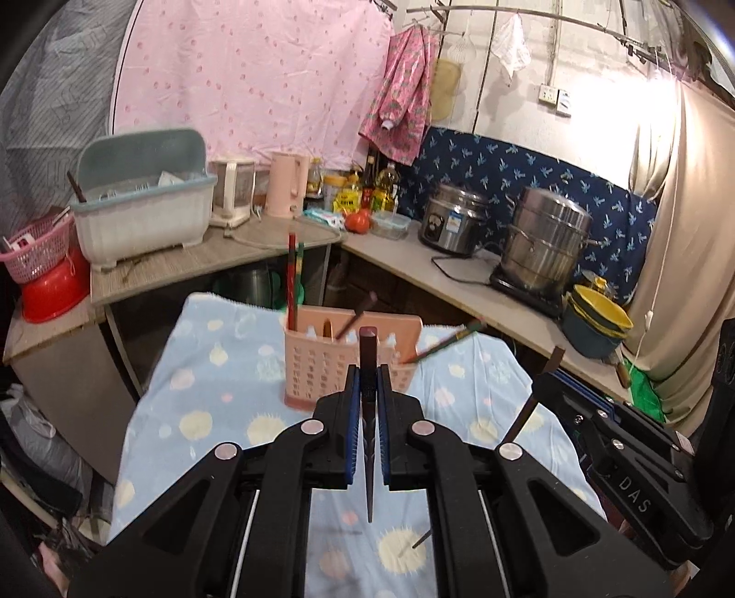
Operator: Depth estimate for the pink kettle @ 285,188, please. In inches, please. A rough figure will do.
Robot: Looks like 37 in.
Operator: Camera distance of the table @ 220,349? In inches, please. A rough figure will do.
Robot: Roughly 18 in.
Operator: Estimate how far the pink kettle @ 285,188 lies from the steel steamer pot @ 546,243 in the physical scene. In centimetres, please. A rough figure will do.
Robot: Just about 90 cm.
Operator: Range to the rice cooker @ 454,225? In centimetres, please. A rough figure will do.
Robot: 101 cm, roughly.
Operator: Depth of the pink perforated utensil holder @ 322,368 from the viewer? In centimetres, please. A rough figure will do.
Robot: Maybe 36 cm.
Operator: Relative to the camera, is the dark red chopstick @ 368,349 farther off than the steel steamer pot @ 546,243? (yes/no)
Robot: No
